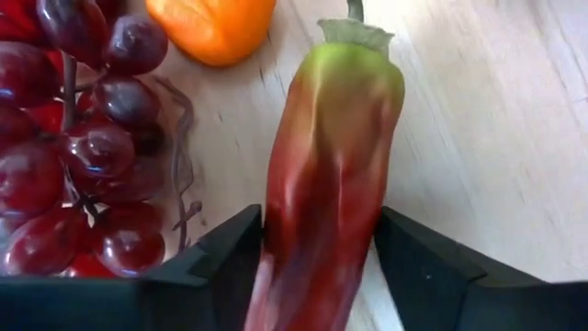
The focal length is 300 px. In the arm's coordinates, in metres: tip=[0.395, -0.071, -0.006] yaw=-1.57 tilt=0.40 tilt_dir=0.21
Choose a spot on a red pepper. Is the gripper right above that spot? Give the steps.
Red pepper: at (327, 174)
Going straight down, the gripper lands at: (323, 220)
Offset right in the image: about 0.002 m
Offset up in the image: about 0.016 m
Image right, in the arm's axes = (cos(yaw), sin(yaw)) = (cos(-1.57), sin(-1.57)) = (0.001, -1.000)
Image up, in the arm's axes = (-sin(yaw), cos(yaw)) = (1.000, 0.001)
Move = offset right * image right + offset up * image up = 0.002 * (0.001, -1.000) + 0.016 * (1.000, 0.001) = (0.016, -0.002) m
Target = tip + move = (0.395, -0.071) + (0.016, -0.002) = (0.411, -0.073) m
Distance to move = sqrt(0.016^2 + (-0.002)^2) = 0.016 m
Lined up (within 0.02 m)? 0.016 < 0.02, so yes
